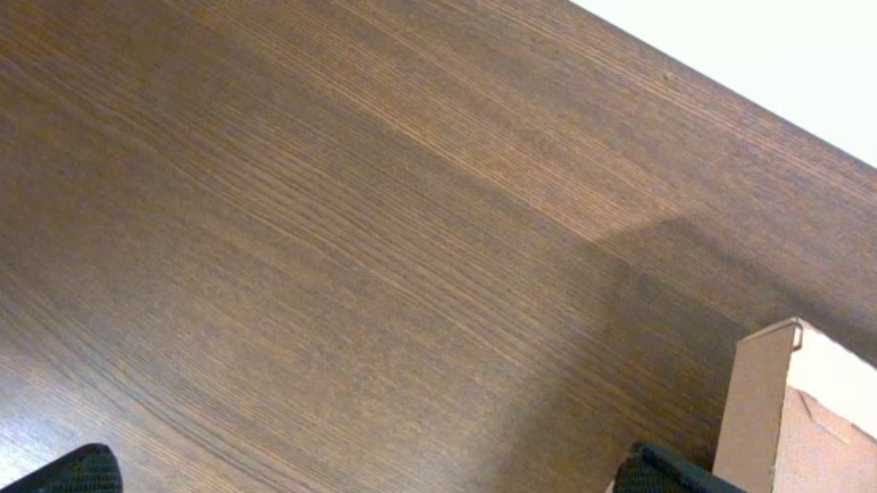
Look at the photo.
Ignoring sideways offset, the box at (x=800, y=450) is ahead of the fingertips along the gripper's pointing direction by 6.4 inches.
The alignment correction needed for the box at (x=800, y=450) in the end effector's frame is 10.0 inches to the right and 6.0 inches down.
